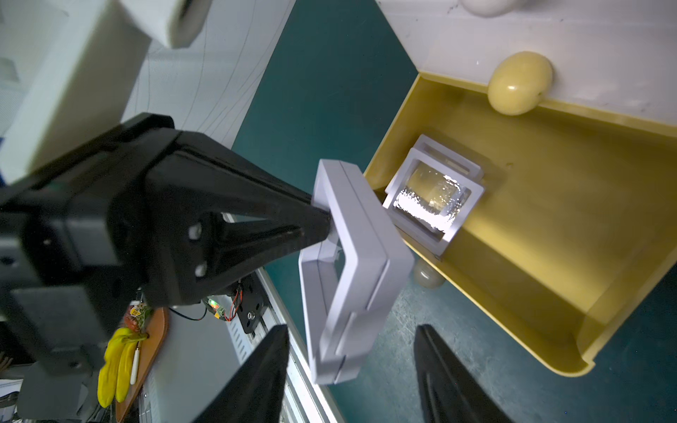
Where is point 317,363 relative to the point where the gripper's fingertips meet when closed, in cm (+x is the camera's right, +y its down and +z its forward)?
(-1.5, 0.7, 0.0)

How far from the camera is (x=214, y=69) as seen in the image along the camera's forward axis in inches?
20.11

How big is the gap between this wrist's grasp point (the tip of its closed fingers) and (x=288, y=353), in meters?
0.03

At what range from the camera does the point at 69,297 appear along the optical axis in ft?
0.22

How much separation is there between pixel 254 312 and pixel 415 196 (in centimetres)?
31.2

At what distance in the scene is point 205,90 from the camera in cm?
51.7

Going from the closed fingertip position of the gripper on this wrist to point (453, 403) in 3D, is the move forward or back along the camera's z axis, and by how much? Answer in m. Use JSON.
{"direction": "back", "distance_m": 0.032}

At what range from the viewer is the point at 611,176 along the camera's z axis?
0.17m

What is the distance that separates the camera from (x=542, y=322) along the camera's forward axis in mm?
181

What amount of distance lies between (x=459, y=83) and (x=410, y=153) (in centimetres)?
6.9

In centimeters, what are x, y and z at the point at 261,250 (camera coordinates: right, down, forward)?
(-3.8, 1.9, 11.2)

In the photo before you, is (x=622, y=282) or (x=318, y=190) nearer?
(x=318, y=190)

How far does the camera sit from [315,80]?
422 mm

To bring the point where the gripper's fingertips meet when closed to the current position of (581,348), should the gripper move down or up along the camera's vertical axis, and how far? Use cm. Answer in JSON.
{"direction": "down", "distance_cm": 3.1}

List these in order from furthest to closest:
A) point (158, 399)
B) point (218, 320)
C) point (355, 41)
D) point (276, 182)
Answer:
point (158, 399), point (218, 320), point (355, 41), point (276, 182)

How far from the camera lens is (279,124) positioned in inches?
18.29

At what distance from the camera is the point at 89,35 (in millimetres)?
70

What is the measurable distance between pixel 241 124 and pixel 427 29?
0.52 meters

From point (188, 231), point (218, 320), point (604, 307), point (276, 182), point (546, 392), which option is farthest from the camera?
point (218, 320)

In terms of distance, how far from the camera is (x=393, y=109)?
12.12 inches

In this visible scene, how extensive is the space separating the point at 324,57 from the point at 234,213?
0.41 m

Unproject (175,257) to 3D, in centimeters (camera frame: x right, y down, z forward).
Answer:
(-6.5, 1.8, 9.2)

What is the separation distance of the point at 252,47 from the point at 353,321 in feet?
2.01

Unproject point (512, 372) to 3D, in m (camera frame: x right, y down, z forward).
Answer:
(0.135, 0.123, 0.190)

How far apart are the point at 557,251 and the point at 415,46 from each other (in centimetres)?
18.1

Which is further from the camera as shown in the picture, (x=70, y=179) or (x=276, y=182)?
(x=276, y=182)

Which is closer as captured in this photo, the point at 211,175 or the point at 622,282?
the point at 211,175
